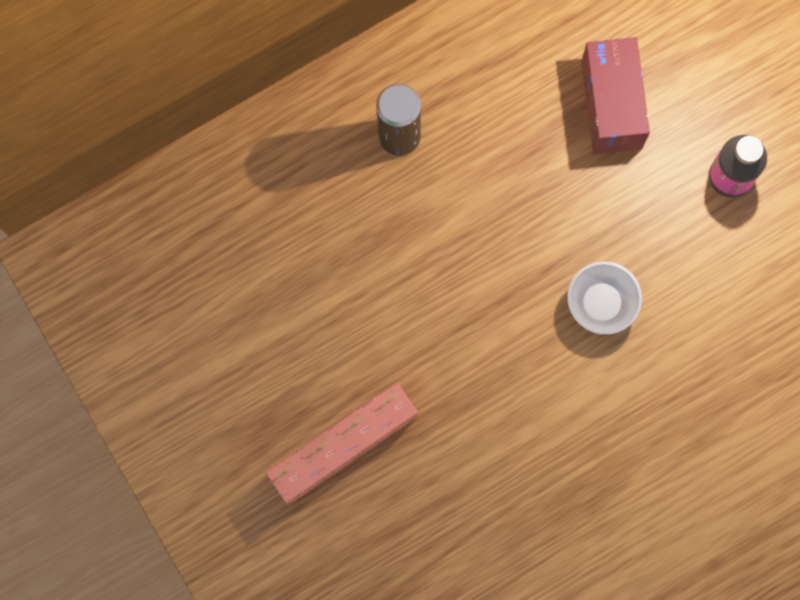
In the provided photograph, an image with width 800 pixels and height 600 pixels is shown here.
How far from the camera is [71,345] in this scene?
2.019 meters

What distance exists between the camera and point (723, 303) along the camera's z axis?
2020 mm

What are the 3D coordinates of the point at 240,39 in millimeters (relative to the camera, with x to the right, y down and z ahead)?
(-215, -352, 2222)

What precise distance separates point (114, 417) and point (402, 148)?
48.1 centimetres

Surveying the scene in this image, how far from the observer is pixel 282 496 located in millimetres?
1942

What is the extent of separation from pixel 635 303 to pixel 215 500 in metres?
0.561

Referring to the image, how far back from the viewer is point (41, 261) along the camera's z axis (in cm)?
204.0

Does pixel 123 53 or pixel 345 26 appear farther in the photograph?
pixel 345 26

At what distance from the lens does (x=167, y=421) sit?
6.563ft

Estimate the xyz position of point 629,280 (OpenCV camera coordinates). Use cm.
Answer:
(27.9, -2.4, 200.4)

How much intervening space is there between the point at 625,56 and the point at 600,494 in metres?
0.533

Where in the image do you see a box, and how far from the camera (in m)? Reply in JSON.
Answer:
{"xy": [615, 95], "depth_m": 1.999}

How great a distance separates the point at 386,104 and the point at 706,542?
0.645m

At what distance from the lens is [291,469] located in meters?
1.948

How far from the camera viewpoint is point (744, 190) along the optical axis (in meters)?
2.019

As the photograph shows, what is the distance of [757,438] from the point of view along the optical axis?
78.28 inches

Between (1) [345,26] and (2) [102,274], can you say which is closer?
(2) [102,274]

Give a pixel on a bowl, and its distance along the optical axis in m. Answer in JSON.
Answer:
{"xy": [604, 297], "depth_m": 2.019}
